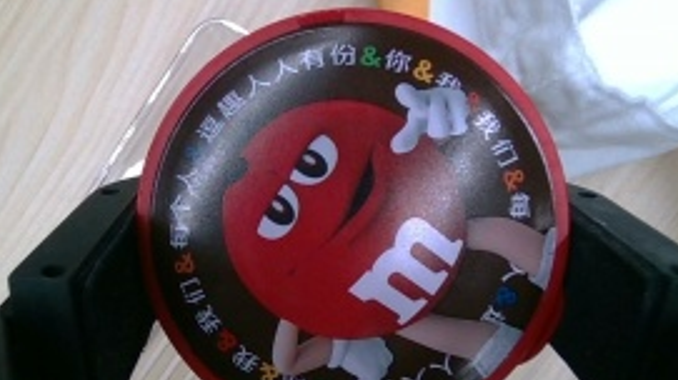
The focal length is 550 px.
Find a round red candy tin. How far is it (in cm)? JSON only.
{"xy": [354, 213], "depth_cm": 7.2}
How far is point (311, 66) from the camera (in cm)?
7.3
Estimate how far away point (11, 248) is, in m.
0.289
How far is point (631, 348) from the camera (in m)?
0.069
